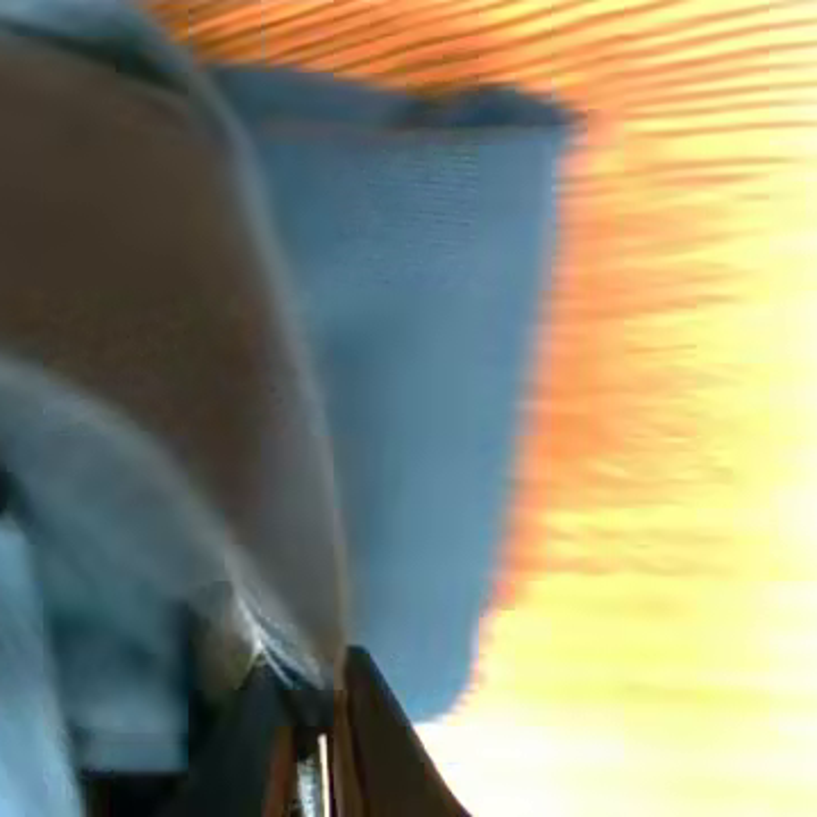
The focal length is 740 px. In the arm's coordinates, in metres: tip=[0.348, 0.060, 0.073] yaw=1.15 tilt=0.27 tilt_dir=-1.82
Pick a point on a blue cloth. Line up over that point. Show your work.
Blue cloth: at (411, 180)
Spot straight below the gripper: (420, 418)
Error right in the picture ≈ -0.005 m
Error up in the picture ≈ 0.049 m
Picture right, in the arm's axes = (cos(yaw), sin(yaw)) = (cos(1.15), sin(1.15)) = (0.408, 0.913)
Picture up, in the arm's axes = (-sin(yaw), cos(yaw)) = (-0.913, 0.408)
Move = error right · picture right + error up · picture up = -0.005 · (0.408, 0.913) + 0.049 · (-0.913, 0.408) = (-0.047, 0.015) m
Target = tip + move = (0.348, 0.060) + (-0.047, 0.015) = (0.301, 0.075) m
Distance to move = √((-0.047)² + 0.015²) = 0.049 m
Lined up to begin with (within 0.02 m)? 0.049 ≥ 0.02, so no
